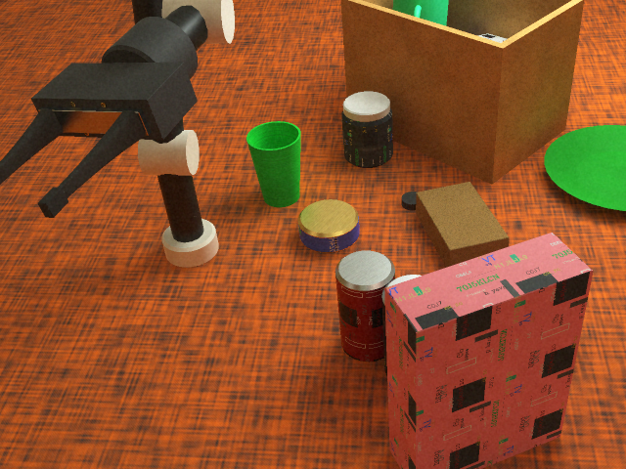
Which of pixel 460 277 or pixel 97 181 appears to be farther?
pixel 97 181

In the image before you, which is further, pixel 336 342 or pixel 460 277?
pixel 336 342

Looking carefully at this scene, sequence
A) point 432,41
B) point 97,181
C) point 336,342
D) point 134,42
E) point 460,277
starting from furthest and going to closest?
1. point 97,181
2. point 432,41
3. point 336,342
4. point 134,42
5. point 460,277

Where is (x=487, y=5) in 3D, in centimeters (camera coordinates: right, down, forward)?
(28.0, -36.8, 122.4)

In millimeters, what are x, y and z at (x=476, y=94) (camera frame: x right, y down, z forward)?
(232, -199, 1080)

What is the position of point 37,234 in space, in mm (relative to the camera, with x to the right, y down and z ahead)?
(-411, 1, 1141)

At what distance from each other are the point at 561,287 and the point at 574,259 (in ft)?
0.105

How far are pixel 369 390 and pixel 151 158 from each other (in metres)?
0.389

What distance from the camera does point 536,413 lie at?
748 millimetres

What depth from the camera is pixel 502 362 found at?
677mm

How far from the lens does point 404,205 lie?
1113mm

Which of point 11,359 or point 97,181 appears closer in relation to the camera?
point 11,359

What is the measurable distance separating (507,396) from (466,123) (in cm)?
52.0

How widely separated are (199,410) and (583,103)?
853 millimetres

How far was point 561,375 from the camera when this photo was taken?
0.725m

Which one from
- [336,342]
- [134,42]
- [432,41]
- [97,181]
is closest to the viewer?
[134,42]

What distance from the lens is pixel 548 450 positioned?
0.781m

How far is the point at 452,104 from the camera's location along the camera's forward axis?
1.124 m

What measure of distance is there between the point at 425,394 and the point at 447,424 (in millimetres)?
59

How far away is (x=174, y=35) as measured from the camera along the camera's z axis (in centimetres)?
72.2

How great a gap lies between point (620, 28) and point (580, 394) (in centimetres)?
95.0

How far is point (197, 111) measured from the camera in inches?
54.84

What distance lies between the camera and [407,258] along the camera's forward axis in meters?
1.031
